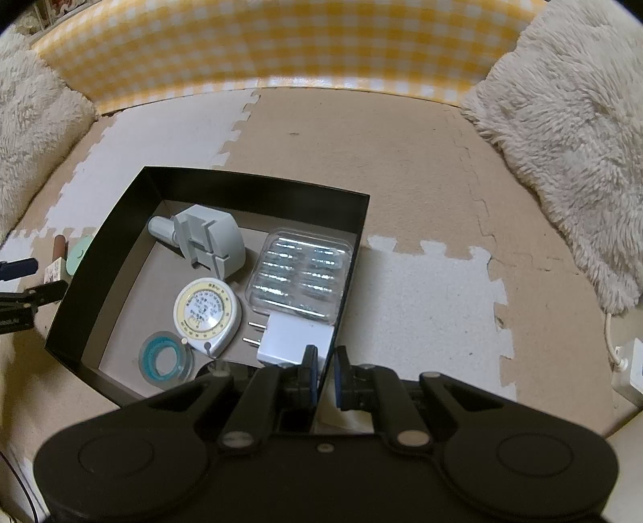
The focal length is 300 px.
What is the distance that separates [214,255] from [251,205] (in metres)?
0.054

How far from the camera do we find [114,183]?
30.6 cm

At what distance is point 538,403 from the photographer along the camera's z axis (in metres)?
0.190

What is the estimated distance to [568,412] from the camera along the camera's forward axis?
18.2cm

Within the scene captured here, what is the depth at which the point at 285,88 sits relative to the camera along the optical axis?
0.394 metres

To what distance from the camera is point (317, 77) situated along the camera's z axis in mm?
384

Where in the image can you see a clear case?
(302, 274)

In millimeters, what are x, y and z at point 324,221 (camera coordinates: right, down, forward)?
(-4, -44, 229)

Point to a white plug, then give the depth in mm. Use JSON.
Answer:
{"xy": [293, 342], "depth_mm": 190}

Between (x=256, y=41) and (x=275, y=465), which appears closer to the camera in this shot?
(x=275, y=465)

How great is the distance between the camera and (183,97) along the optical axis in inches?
15.80

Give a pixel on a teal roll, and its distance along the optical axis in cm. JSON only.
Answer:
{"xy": [164, 360], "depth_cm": 20.0}

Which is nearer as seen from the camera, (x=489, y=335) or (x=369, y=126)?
(x=489, y=335)

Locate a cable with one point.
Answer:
[608,335]

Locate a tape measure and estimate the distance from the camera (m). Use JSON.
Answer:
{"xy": [207, 311], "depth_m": 0.205}

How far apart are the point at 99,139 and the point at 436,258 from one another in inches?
21.94

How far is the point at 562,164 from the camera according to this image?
8.97 inches

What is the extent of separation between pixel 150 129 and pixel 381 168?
1.163ft

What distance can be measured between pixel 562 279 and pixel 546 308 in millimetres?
48

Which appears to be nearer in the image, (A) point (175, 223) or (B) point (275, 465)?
(B) point (275, 465)

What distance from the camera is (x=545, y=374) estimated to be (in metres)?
0.201

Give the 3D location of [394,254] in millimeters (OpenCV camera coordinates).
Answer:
(56, -21, 254)
